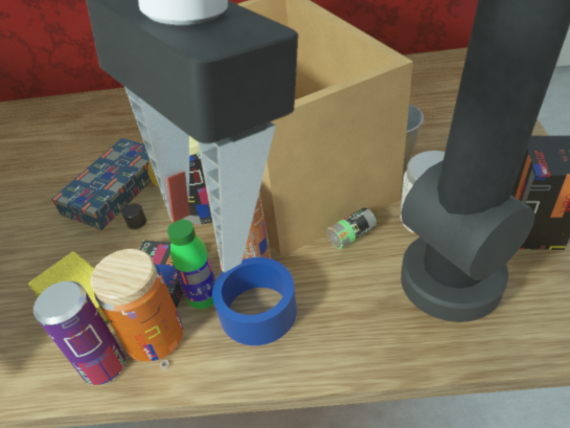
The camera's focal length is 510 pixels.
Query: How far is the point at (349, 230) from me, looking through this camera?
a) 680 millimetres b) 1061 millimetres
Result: a
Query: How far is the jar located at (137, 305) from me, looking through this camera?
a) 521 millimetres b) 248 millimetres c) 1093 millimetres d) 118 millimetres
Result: a
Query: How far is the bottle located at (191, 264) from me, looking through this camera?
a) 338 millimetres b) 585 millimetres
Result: b
